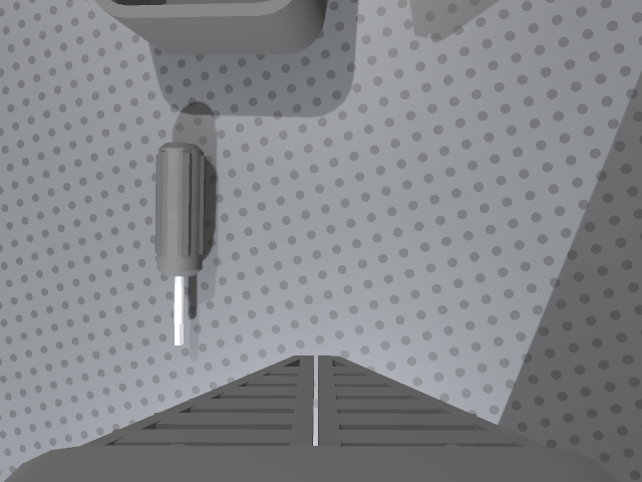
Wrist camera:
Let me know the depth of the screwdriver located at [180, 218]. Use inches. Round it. The camera is 8 in from the screwdriver located at [180, 218].
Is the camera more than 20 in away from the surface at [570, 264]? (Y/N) N
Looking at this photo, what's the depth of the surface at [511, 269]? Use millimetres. The surface at [511, 269] sits about 199 mm away.
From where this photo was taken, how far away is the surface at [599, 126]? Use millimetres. Close to 190 mm.
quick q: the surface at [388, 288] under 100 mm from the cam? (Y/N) N
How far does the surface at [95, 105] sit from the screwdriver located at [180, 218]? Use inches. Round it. It comes to 3 in.
